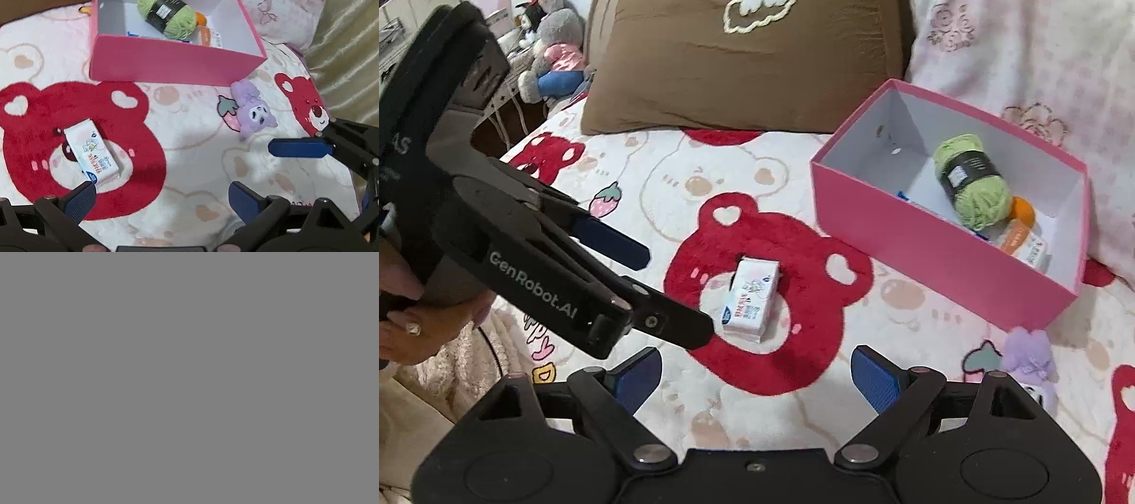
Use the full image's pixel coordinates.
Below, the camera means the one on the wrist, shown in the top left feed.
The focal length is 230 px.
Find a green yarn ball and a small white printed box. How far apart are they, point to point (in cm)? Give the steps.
Green yarn ball: at (167, 11), depth ≈ 37.4 cm
Small white printed box: at (93, 153), depth ≈ 28.8 cm
Difference in the image plane ≈ 26.5 cm
Depth difference = 37.4 - 28.8 = 8.6 cm
Total distance = √(difference in the image plane² + depth difference²) = √(26.5² + 8.6²) = 27.9 cm
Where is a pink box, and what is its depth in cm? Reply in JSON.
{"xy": [176, 65], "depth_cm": 33.7}
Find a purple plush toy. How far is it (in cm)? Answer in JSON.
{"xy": [253, 114], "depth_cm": 38.9}
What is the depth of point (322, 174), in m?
0.436
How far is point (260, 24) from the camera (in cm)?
50.2
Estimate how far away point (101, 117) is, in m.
0.329
